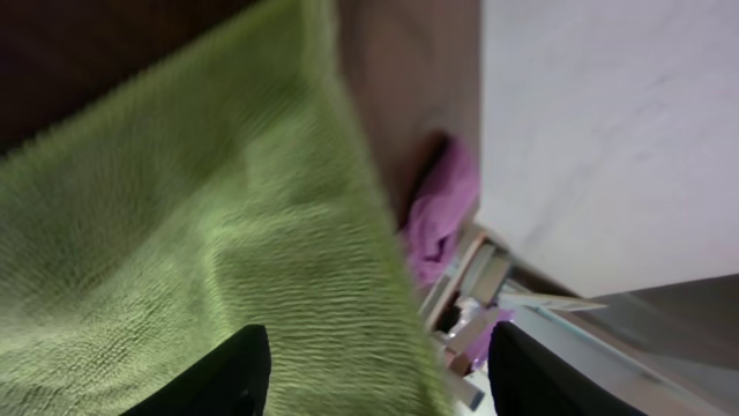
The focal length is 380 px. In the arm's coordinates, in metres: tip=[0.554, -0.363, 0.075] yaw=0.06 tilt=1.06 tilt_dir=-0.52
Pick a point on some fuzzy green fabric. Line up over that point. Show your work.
Fuzzy green fabric: pixel (196, 218)
Where the gripper would land: (178, 208)
Offset right in the picture ≈ 0.003 m
Offset up in the picture ≈ -0.008 m
Picture right, in the arm's axes = (cos(yaw), sin(yaw)) = (cos(0.06), sin(0.06)) = (0.998, 0.060)
Picture up, in the arm's axes = (-sin(yaw), cos(yaw)) = (-0.060, 0.998)
Move = offset right × picture right + offset up × picture up = 0.003 × (0.998, 0.060) + (-0.008) × (-0.060, 0.998) = (0.003, -0.008) m
Target = tip + move = (0.554, -0.363) + (0.003, -0.008) = (0.557, -0.371) m
Distance to move = √(0.003² + (-0.008)²) = 0.009 m
Lined up before the move (within 0.02 m)? 0.009 < 0.02, so yes
